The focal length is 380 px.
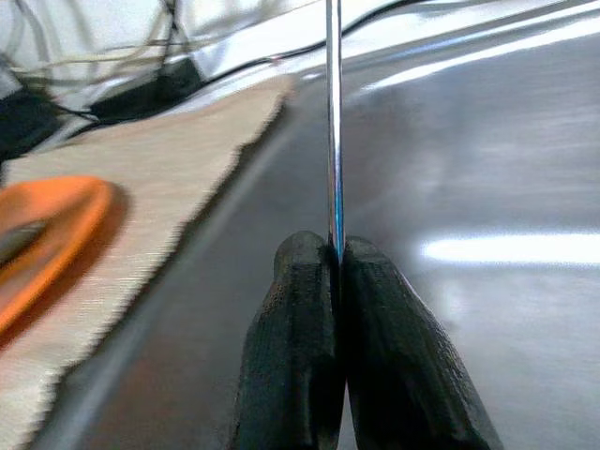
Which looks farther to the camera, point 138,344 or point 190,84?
point 190,84

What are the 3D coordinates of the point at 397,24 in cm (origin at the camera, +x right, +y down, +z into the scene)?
(8.2, -16.6, 31.6)

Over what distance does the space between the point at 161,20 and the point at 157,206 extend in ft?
0.976

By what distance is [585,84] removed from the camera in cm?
22.5

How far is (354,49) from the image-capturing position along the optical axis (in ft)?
1.043

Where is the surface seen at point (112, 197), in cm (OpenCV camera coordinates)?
(-12.6, -1.4, 24.5)

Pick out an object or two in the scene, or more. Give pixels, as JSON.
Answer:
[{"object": "thin handle", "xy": [334, 141]}]

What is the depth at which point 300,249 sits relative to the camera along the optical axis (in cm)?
8.4

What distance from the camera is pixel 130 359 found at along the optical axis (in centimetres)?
15.3

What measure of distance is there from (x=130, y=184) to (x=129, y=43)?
286 millimetres

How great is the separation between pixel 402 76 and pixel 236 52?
21.9cm

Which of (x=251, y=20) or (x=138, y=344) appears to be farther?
(x=251, y=20)

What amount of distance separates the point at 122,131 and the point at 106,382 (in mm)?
303

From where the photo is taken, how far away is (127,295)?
0.158 meters

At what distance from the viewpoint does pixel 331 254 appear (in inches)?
3.33

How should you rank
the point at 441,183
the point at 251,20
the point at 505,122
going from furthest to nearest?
the point at 251,20 > the point at 441,183 > the point at 505,122

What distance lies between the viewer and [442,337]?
2.49 inches

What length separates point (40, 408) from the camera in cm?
12.8
